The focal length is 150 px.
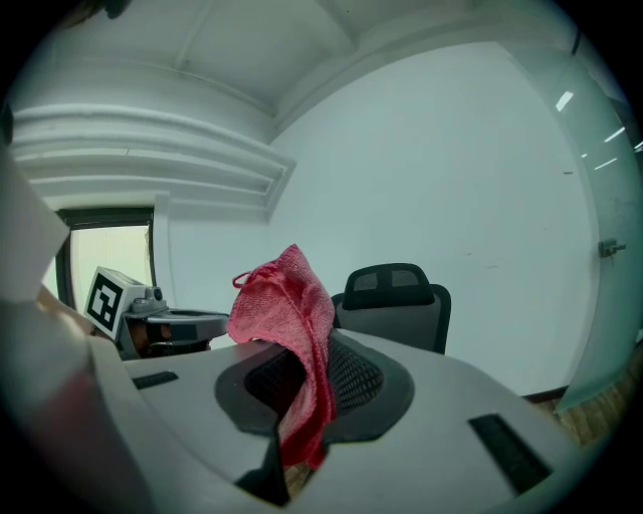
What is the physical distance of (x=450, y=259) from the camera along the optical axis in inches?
25.41

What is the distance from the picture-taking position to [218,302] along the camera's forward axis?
103.4cm

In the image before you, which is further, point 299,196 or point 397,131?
point 299,196

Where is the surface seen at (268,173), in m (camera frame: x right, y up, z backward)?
(-0.509, 0.782, -1.316)

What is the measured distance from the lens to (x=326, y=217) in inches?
43.00

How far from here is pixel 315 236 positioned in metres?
1.154

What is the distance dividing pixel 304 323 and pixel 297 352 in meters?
0.021

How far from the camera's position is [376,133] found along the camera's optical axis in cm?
81.0

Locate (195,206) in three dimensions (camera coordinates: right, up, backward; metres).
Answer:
(-1.035, 0.395, -1.003)

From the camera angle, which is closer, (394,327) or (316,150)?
(394,327)

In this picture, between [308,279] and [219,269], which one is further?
[219,269]

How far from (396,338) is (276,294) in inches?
26.23

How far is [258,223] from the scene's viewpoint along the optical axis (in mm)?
1457

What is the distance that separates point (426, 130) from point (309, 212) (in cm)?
97.4

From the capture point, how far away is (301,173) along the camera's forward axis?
1.205m

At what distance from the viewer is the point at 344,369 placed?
78mm

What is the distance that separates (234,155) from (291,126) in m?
0.696

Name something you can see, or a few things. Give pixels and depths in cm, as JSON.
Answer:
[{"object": "cloth", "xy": [292, 322], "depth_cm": 9.9}, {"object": "chair", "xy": [394, 306], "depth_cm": 57.6}]
